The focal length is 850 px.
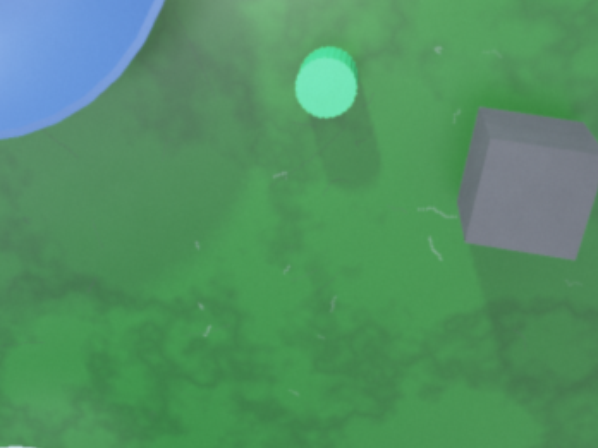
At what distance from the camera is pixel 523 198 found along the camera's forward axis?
0.991ft

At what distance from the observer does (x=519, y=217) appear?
305 millimetres

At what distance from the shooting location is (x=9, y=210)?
1.207ft

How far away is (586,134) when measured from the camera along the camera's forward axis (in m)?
0.314

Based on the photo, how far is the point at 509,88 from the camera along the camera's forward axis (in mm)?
327

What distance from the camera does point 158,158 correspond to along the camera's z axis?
0.352m

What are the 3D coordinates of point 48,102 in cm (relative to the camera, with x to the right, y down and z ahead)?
(-9.1, -4.4, 30.8)

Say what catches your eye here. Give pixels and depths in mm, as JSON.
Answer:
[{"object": "block", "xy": [530, 182], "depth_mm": 300}, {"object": "cap", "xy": [327, 83], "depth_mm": 314}]

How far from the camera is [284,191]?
1.156 feet

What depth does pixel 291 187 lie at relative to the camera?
0.351 meters

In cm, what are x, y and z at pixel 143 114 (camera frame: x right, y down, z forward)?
(-6.3, -4.5, 34.5)
